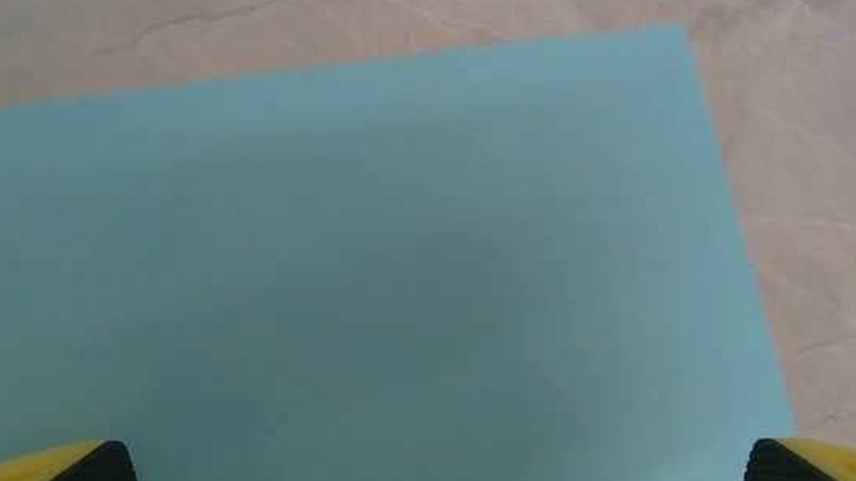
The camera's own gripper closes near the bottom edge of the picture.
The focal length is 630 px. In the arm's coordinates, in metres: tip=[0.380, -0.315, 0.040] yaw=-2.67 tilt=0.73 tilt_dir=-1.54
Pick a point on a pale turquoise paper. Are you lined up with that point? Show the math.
Pale turquoise paper: at (412, 322)
Where the gripper would land if it went straight down: (398, 454)
Gap right in the image ~ 0.002 m
Gap up in the image ~ 0.023 m
Image right, in the arm's axes = (cos(yaw), sin(yaw)) = (cos(-2.67), sin(-2.67)) = (-0.891, -0.454)
Image up, in the arm's axes = (-sin(yaw), cos(yaw)) = (0.454, -0.891)
Move = gap right * image right + gap up * image up = 0.002 * (-0.891, -0.454) + 0.023 * (0.454, -0.891) = (0.009, -0.021) m
Goal = tip + move = (0.380, -0.315) + (0.009, -0.021) = (0.389, -0.336) m
Distance to move = sqrt(0.009**2 + (-0.021)**2) = 0.023 m
Lined up (within 0.02 m)? 0.023 >= 0.02, so no
